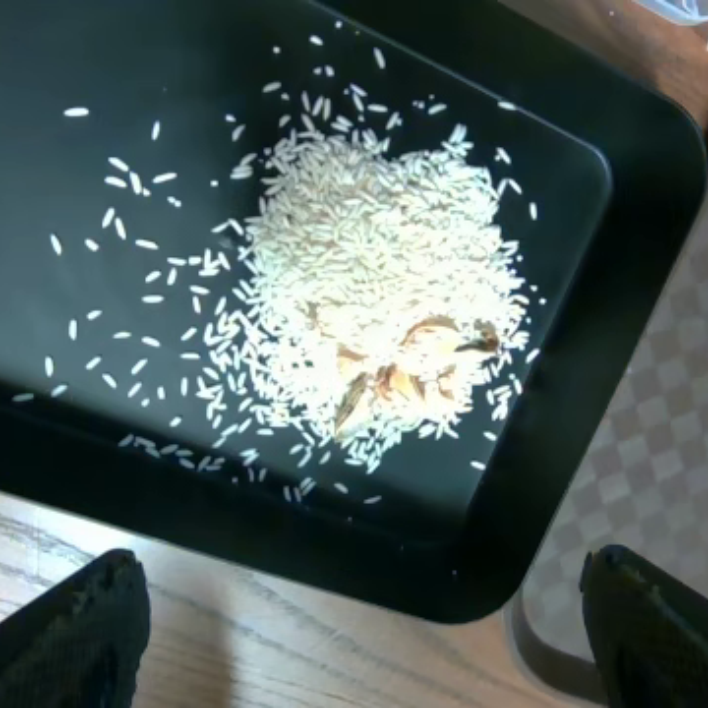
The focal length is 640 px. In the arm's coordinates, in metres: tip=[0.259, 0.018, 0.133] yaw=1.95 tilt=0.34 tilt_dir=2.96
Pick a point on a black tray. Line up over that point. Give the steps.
Black tray: pixel (427, 553)
Going straight down, the gripper lands at: (285, 384)
Offset right in the picture ~ 0.054 m
Offset up in the picture ~ -0.069 m
Picture right, in the arm's axes = (cos(yaw), sin(yaw)) = (cos(1.95), sin(1.95)) = (-0.370, 0.929)
Picture up, in the arm's axes = (-sin(yaw), cos(yaw)) = (-0.929, -0.370)
Move = offset right * picture right + offset up * picture up = 0.054 * (-0.370, 0.929) + (-0.069) * (-0.929, -0.370) = (0.044, 0.076) m
Goal = tip + move = (0.259, 0.018) + (0.044, 0.076) = (0.303, 0.094) m
Length of the move = sqrt(0.044**2 + 0.076**2) = 0.088 m
Lined up to begin with (within 0.02 m)? 0.088 >= 0.02, so no
